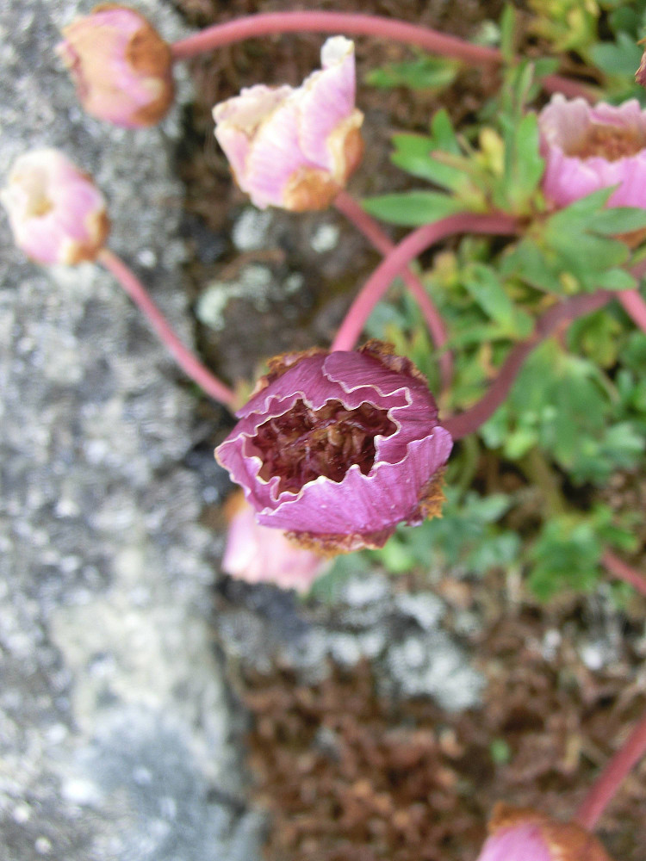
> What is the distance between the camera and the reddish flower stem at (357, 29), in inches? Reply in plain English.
Measured from the camera, the reddish flower stem at (357, 29) is 5.1 in away.
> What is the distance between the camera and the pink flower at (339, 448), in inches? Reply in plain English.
Measured from the camera, the pink flower at (339, 448) is 4.1 in away.
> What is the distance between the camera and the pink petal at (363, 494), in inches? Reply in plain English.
Measured from the camera, the pink petal at (363, 494) is 3.9 in away.
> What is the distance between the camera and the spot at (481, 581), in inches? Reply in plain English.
Measured from the camera, the spot at (481, 581) is 6.8 in away.
